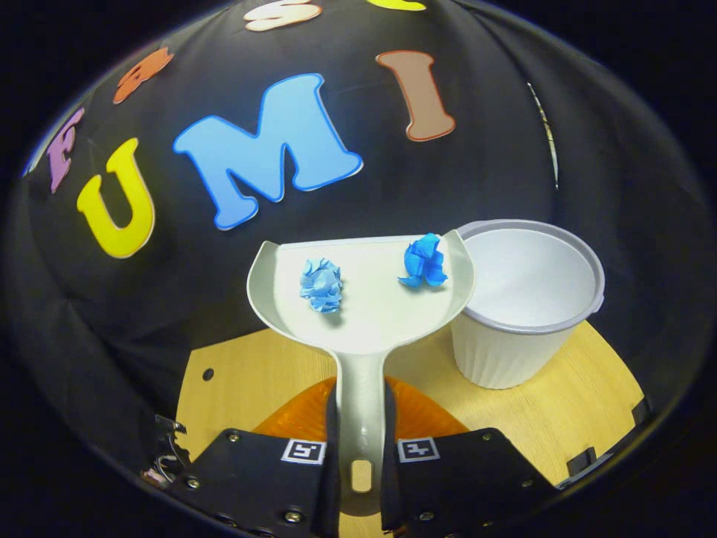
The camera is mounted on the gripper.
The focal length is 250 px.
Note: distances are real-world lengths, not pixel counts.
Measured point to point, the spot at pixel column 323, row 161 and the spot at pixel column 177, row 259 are 0.417 m apart.
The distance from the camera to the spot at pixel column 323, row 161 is 0.441 m.
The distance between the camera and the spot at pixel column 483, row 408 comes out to 0.299 m.
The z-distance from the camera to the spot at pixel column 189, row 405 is 0.426 m.
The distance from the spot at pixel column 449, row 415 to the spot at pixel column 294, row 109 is 0.543 m.
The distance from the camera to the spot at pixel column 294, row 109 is 0.361 m.
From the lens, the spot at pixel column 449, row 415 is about 0.086 m away.
